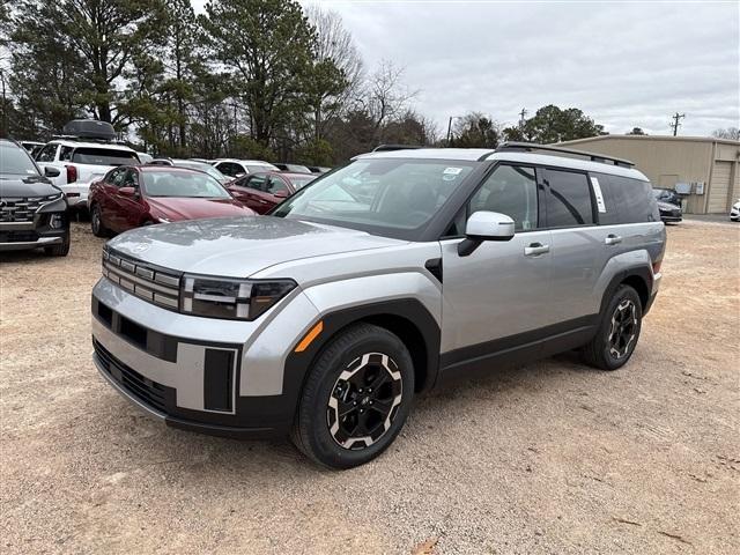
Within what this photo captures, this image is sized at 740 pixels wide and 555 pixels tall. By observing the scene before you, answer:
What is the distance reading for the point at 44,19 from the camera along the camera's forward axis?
26.1 meters

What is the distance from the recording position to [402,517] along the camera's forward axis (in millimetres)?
2648

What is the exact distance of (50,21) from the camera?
26.2 m

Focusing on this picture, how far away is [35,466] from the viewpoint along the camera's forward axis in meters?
2.90

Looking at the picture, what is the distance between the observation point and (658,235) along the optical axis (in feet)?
16.9

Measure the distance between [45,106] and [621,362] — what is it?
29.5 m

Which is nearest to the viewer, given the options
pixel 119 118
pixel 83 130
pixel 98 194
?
pixel 98 194

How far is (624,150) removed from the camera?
34688 millimetres

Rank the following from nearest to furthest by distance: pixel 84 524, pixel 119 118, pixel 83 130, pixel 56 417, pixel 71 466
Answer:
pixel 84 524, pixel 71 466, pixel 56 417, pixel 83 130, pixel 119 118

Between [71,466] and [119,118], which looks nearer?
[71,466]

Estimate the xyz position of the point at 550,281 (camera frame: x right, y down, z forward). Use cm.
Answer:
(125, 3, 389)

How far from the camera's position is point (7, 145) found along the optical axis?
876 centimetres

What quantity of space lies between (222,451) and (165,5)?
2933 centimetres

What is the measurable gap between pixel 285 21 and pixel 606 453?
3011 centimetres

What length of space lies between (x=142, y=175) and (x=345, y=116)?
2825 cm

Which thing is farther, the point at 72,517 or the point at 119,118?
the point at 119,118

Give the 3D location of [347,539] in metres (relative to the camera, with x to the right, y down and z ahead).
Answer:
(-0.10, 1.15, 2.48)

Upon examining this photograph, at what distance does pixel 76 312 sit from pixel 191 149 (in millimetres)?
29718

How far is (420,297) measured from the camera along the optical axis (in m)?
3.07

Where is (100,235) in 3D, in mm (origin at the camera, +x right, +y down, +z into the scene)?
(-5074, -793, 10586)

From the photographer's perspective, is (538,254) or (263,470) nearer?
(263,470)

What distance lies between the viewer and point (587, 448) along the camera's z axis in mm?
3428

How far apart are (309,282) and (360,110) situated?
37.2 m
